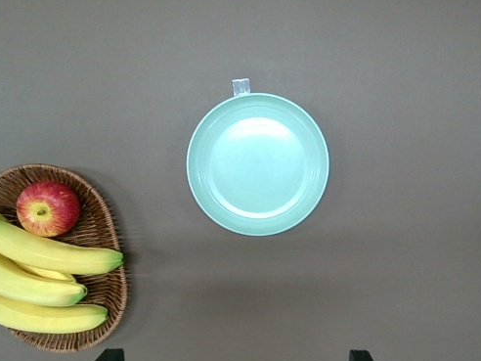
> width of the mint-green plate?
Best guess: 0.197 m.
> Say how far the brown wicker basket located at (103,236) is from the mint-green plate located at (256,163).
About 0.245 m apart.
